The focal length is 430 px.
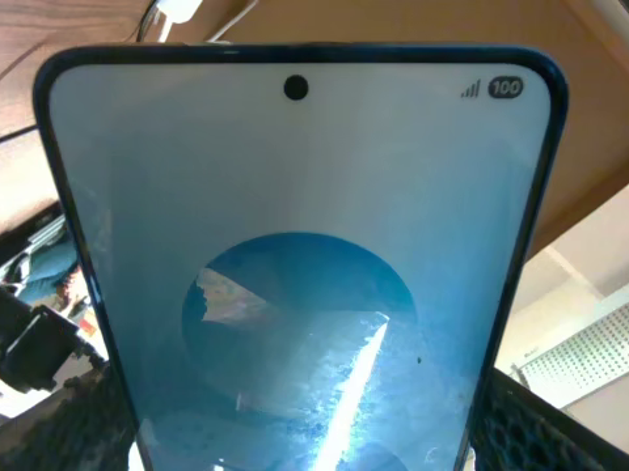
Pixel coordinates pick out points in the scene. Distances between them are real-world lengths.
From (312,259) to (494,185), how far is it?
0.104ft

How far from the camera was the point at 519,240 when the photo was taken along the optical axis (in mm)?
72

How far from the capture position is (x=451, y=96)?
6.1cm

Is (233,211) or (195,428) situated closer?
(233,211)

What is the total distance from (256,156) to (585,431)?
0.068 meters

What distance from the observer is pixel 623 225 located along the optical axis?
8.898 feet

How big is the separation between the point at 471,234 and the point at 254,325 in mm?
42

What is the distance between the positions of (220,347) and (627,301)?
3.501 m

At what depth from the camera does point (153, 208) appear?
0.069 metres

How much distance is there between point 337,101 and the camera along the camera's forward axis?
6.1 cm

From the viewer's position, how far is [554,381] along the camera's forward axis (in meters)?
3.046

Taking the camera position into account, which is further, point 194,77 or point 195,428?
point 195,428

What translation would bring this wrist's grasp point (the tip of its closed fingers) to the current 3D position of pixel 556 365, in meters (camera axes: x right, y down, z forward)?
(1.743, 0.906, 2.971)

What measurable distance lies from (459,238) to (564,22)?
0.939 meters

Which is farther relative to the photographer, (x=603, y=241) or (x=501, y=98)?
(x=603, y=241)

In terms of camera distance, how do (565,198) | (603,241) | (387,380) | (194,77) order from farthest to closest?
(603,241)
(565,198)
(387,380)
(194,77)

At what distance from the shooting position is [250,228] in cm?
7.0

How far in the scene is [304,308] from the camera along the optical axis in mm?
78

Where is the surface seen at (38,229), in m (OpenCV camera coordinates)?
(-0.384, -0.008, 0.582)

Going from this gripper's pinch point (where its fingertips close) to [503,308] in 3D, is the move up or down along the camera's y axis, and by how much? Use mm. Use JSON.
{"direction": "up", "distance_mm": 21}

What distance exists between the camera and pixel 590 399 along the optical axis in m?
2.844

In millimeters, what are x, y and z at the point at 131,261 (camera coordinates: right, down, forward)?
(-32, 4, 74)

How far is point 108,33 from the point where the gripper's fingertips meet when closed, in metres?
0.421

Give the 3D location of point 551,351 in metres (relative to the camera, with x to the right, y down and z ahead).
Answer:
(1.733, 0.851, 3.121)

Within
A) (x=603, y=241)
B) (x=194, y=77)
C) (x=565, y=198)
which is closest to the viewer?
(x=194, y=77)

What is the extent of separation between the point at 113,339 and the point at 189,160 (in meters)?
0.040

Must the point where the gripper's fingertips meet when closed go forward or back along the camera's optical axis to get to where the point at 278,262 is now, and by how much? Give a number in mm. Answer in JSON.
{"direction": "back", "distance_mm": 22}
